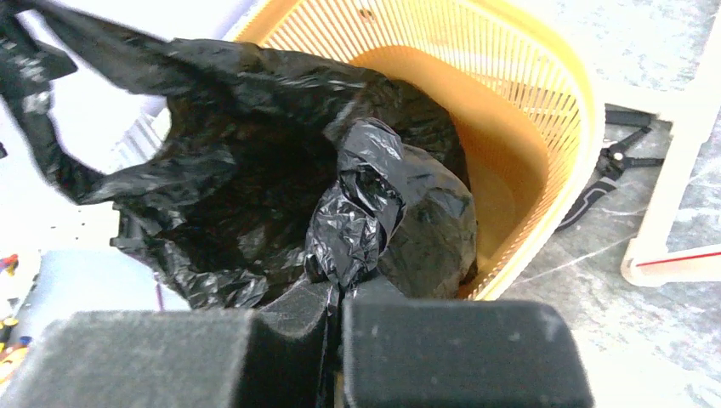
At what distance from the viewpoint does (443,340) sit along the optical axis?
0.032 metres

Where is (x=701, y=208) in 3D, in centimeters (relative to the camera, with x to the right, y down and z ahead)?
(37.3, 0.7, 40.6)

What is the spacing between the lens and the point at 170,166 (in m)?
0.223

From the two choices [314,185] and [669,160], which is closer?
[314,185]

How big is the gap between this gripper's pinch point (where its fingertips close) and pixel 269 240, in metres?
0.117

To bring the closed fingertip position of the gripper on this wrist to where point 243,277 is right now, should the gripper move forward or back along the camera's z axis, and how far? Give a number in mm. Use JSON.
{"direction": "forward", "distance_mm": 77}

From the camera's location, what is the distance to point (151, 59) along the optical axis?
0.634 ft

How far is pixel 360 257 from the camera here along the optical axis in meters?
0.103

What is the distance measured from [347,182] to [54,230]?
497 mm

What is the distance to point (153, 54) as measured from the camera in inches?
7.58

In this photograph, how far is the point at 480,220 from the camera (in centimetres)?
47.4

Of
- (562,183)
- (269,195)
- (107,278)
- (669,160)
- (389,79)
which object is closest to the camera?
(562,183)

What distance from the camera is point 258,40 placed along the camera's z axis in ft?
0.927

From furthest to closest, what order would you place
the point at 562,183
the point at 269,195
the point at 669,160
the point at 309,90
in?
1. the point at 669,160
2. the point at 269,195
3. the point at 309,90
4. the point at 562,183

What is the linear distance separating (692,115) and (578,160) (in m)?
0.334

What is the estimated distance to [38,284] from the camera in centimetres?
71.7

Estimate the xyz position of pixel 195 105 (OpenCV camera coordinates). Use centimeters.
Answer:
(-10.1, -5.7, 21.7)

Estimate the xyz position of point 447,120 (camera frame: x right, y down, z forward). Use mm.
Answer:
(86, -87, 393)

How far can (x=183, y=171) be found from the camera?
0.228 metres

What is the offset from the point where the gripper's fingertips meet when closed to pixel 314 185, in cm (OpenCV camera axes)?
(-3.2, -3.1, 11.6)

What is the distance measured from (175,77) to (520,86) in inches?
8.87

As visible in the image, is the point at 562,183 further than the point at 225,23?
No

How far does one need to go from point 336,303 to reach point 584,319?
437 millimetres

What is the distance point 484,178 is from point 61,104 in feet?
2.261

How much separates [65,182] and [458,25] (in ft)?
0.849

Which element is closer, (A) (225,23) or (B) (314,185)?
(B) (314,185)

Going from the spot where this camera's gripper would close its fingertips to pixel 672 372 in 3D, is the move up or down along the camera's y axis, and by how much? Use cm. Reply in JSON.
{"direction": "down", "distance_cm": 16.1}
